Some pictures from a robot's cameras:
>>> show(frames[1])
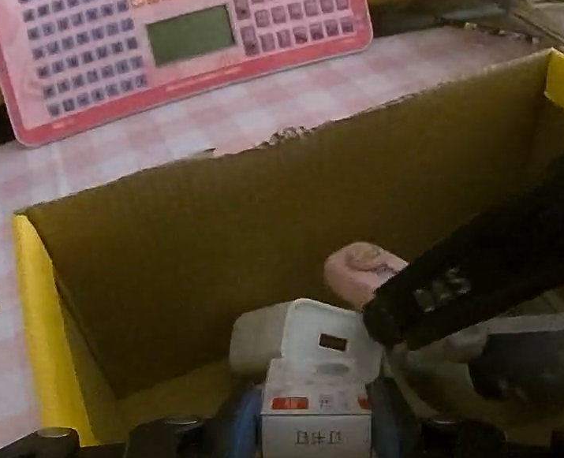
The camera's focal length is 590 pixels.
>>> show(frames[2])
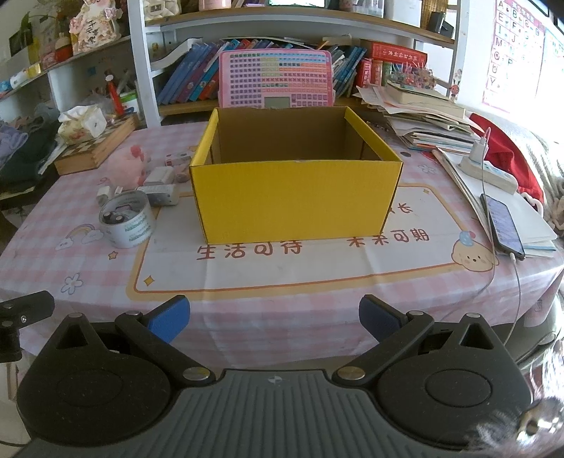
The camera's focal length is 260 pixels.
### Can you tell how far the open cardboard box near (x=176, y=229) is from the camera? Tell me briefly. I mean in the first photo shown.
Maybe 21 centimetres.

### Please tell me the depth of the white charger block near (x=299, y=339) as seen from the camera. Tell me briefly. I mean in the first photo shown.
Depth: 21 centimetres.

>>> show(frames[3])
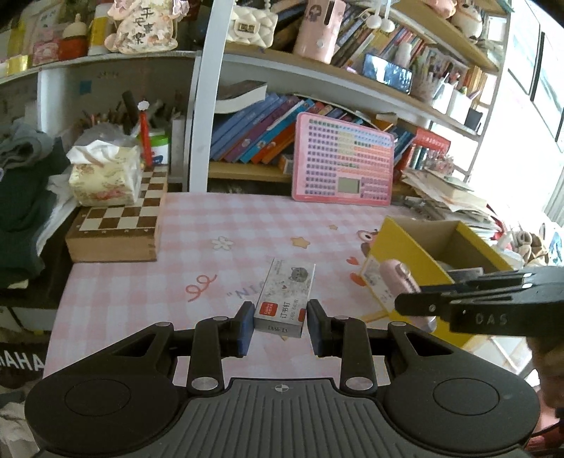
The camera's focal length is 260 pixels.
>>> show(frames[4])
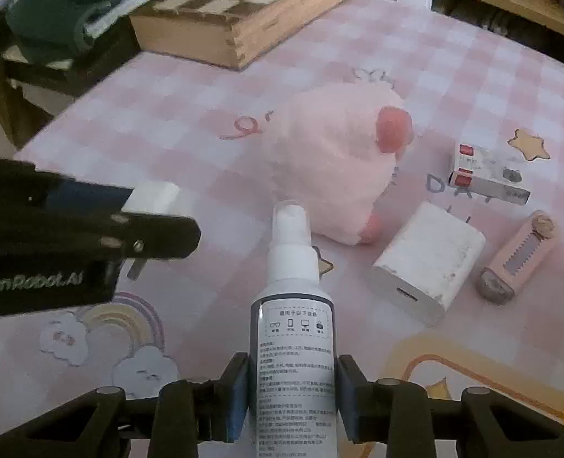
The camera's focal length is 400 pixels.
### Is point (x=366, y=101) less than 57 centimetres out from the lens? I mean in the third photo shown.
No

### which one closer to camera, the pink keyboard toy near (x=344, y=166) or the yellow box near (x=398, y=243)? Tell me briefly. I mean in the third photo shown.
The yellow box, by the look of it.

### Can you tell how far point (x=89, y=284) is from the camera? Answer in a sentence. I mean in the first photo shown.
It's 21 centimetres away.

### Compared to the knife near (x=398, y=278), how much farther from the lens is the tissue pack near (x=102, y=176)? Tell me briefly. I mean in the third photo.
Roughly 11 centimetres farther from the camera.

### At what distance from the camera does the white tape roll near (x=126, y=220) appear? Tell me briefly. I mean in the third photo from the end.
Looks like 31 centimetres.

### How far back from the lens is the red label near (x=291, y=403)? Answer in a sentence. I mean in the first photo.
It's about 13 centimetres away.

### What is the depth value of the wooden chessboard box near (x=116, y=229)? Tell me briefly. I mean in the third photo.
Around 32 centimetres.

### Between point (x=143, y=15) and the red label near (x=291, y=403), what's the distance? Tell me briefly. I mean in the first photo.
Just about 39 centimetres.

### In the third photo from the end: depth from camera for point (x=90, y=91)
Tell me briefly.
Around 71 centimetres.

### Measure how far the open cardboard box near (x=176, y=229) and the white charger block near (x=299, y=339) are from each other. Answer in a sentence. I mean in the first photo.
That's roughly 6 centimetres.

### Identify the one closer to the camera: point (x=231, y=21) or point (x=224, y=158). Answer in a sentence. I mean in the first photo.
The closer one is point (x=224, y=158).

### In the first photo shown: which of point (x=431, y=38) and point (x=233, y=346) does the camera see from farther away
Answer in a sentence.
Point (x=431, y=38) is farther.

